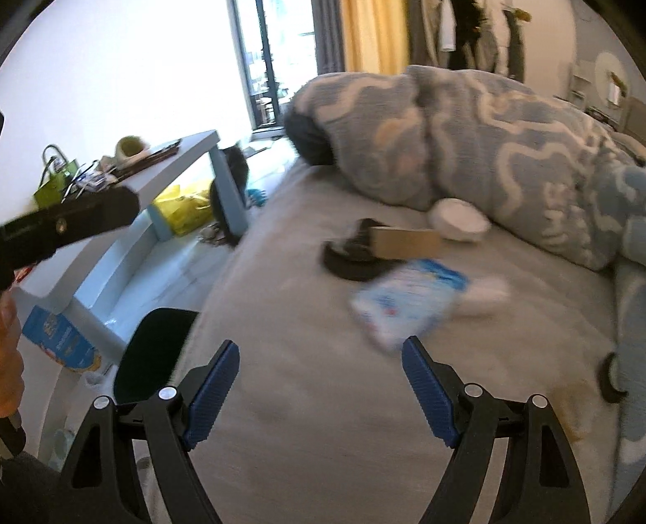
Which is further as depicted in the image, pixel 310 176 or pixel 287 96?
pixel 287 96

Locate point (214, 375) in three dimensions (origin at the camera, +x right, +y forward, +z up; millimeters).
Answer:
(-40, 82, -42)

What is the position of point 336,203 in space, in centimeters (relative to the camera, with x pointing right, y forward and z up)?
(1.6, 30.2, 7.1)

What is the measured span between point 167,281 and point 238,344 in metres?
0.901

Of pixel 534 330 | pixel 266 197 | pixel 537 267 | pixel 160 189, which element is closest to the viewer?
pixel 534 330

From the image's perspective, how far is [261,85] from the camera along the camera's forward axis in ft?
6.080

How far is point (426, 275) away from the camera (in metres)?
0.171

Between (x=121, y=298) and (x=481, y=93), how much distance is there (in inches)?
50.84

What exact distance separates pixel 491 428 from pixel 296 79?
2.466 meters

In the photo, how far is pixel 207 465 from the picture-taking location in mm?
108

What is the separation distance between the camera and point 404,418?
0.407 ft

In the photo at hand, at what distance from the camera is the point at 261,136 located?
206.0cm

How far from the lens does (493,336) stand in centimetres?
16.1

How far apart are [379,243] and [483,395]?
0.143m

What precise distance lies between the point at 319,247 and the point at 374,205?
0.342 feet

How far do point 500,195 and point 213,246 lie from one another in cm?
101.3

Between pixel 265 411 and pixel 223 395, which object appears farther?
pixel 265 411

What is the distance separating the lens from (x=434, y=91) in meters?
0.238

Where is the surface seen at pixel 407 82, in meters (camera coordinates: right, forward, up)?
(0.095, 0.224, 0.205)

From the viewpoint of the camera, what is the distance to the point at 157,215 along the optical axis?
3.297 feet

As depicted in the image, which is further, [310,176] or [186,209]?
[186,209]

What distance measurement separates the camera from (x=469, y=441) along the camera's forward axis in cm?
4.6

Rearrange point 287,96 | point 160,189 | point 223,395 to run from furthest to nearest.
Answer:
point 287,96
point 160,189
point 223,395
